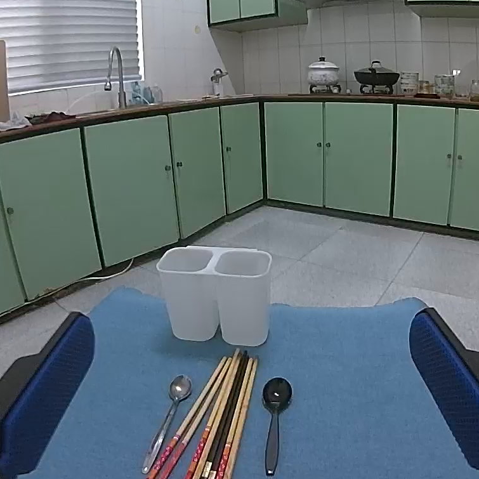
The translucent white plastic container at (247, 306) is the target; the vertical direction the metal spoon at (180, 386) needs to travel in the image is up.
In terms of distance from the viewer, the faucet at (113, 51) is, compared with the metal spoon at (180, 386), farther.
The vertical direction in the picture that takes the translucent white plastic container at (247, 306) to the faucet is up.
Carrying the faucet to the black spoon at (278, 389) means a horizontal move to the right in the frame.
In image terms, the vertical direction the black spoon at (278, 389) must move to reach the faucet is up.
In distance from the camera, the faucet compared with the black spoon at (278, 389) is farther.
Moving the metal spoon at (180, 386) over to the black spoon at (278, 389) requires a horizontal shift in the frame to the right.
